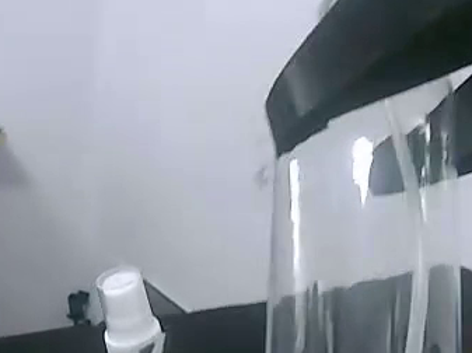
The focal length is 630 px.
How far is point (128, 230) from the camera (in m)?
1.635
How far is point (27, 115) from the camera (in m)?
1.611
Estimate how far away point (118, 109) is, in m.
1.579
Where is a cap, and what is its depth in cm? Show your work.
Location: (133, 327)
Edge pixels: (105, 315), (147, 300)
Apparent size = √((147 − 105)² + (315 − 300)²) = 45 px
True size ≈ 1.5 cm
Depth = focal length × true size / apparent size = 630 × 1.5 / 45 = 21.0 cm
